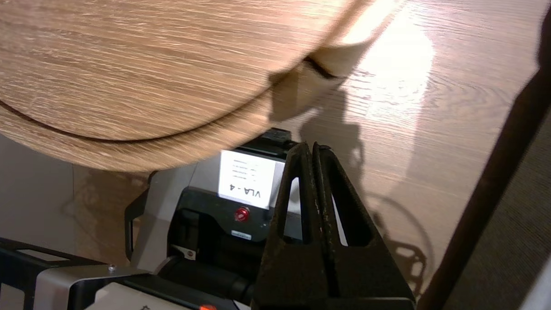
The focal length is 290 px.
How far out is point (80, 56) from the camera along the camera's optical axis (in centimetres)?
17.9

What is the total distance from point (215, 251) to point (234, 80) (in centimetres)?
53.5

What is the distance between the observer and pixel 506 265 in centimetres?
47.2

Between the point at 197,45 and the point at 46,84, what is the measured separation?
0.388ft

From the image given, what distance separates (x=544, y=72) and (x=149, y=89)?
72.4cm

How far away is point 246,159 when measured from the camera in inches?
21.12

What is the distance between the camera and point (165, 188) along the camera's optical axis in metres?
0.63

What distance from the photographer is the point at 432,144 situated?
2.132ft

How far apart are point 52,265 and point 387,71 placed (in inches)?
26.64

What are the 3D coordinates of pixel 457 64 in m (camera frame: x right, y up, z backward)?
(0.377, 0.186, -0.602)

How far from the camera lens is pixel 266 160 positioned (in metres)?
0.52

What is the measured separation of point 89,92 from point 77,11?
1.82 inches

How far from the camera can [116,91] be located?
0.583 ft

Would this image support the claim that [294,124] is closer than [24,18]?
No

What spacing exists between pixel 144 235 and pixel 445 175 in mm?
706

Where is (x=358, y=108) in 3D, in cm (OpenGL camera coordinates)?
(19.3, 10.7, -68.2)

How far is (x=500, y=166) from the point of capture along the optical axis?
62.4 centimetres

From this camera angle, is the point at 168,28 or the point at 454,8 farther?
the point at 454,8

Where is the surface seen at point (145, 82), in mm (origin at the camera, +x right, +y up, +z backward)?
(-76, 42, -170)

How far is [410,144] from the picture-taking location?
0.66m

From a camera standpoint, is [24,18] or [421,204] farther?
[421,204]
